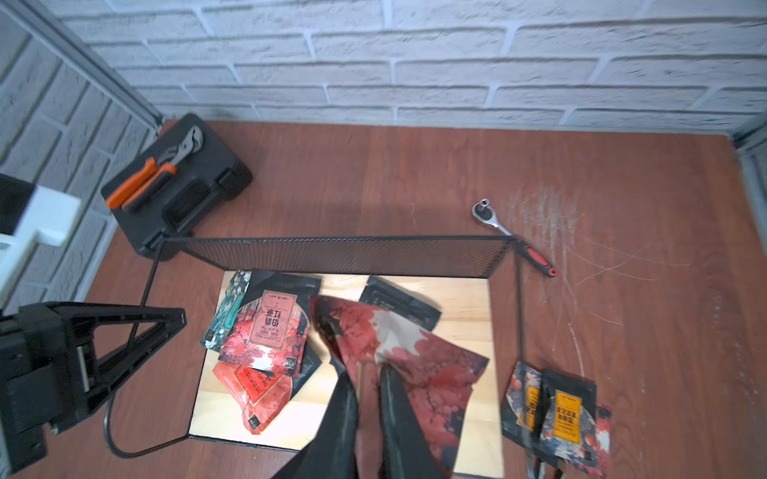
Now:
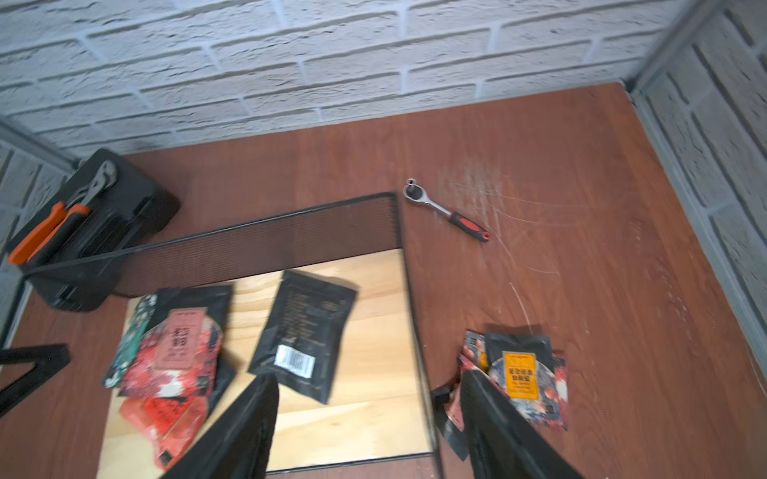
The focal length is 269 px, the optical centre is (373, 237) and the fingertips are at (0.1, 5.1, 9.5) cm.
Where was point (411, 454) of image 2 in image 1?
[477, 475]
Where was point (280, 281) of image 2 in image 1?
[365, 285]
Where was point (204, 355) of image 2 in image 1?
[293, 339]
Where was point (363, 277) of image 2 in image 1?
[447, 299]
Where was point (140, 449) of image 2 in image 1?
[230, 408]
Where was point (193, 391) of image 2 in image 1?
[282, 370]
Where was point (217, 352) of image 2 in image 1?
[305, 339]
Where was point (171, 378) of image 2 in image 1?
[263, 353]
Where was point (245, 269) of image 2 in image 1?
[333, 267]
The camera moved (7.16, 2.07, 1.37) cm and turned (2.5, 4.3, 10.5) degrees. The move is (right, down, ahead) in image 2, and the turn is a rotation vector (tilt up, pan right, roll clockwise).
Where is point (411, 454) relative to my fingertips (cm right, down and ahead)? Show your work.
In image 1: (477, 475)
Lens distortion: small
Without the rotation = (477, 475) rotated by (-2.5, -4.3, -10.5) degrees = (500, 467)
Parallax in x = 500 − 411 = 89 px
Pixels from centre = 500 − 373 = 127 px
Depth = (focal length × move right − pixels from centre × move ahead) ÷ parallax = (269 × 7.16 − 127 × 1.37) ÷ 89 = (1926.04 − 173.99) ÷ 89 = 1752.05 ÷ 89 = 19.7 cm
Right of the camera ≈ 2.8 cm
Down from the camera ≈ 14.9 cm
Offset = (right, down, depth) − fingertips = (2.8, 14.9, 19.7) − (0.1, 5.1, 9.5) = (2.7, 9.8, 10.2) cm
Between the fingers? no
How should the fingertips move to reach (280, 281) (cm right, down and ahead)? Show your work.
In image 1: (365, 285)
Lens distortion: small
Without the rotation = (365, 285) rotated by (-2.5, -4.3, -10.5) degrees = (355, 300)
Parallax in x = 355 − 280 = 75 px
Pixels from centre = 355 − 373 = -18 px
Depth = (focal length × move right − pixels from centre × move ahead) ÷ parallax = (269 × 7.16 − (-18) × 1.37) ÷ 75 = (1926.04 − (-24.66)) ÷ 75 = 1950.7 ÷ 75 = 26.0 cm
Right of the camera ≈ -9.0 cm
Down from the camera ≈ 4.0 cm
Offset = (right, down, depth) − fingertips = (-9.0, 4.0, 26.0) − (0.1, 5.1, 9.5) = (-9.1, -1.1, 16.5) cm
Between the fingers? no
